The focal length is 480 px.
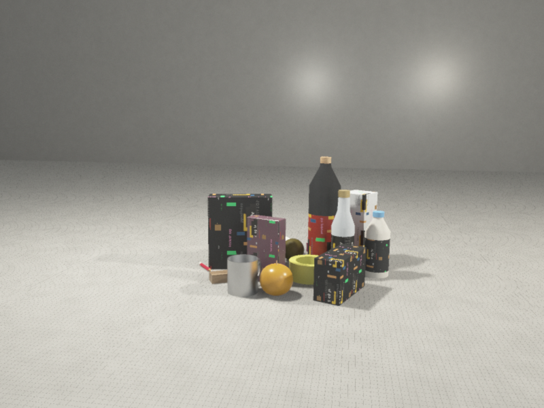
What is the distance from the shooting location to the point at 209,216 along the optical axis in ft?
4.234

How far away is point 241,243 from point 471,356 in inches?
26.06

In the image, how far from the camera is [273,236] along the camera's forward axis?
1.174 metres

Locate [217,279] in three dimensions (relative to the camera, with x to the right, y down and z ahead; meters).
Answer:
(-0.136, 0.189, 1.197)

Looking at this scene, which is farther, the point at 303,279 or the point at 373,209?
the point at 373,209

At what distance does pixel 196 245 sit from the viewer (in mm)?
1582

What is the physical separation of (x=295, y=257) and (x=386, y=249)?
0.240 m

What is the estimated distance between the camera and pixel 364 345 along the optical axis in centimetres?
86.5

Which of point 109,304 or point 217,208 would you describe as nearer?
point 109,304

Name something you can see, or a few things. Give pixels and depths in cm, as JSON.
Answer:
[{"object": "box", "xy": [266, 239], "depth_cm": 118.4}, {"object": "bottle", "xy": [322, 207], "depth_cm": 127.9}]

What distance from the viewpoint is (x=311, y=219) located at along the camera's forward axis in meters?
1.303

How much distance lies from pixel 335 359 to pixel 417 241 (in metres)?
0.945

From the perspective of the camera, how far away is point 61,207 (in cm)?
228.4

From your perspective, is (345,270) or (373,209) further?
(373,209)

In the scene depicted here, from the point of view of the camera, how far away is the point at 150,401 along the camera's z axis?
0.684 meters

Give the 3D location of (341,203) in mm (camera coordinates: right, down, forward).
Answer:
(179, -1, 1221)

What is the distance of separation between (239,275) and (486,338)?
0.530m

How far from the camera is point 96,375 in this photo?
0.753 metres
